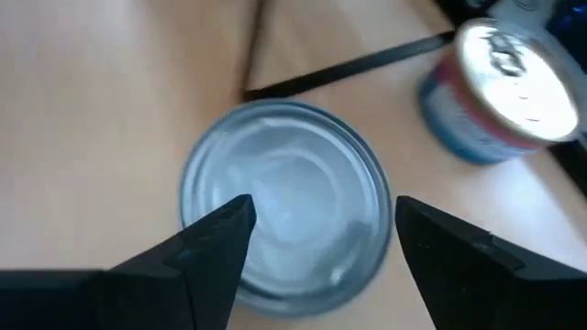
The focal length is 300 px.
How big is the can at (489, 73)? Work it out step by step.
Real size ~ 8.4 cm
Opposite edges: (473, 20), (515, 156)
Apparent size = sqrt((515 - 473)**2 + (156 - 20)**2) = 142 px
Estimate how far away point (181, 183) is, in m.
0.14
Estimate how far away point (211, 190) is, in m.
0.12
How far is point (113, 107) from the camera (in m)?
0.14
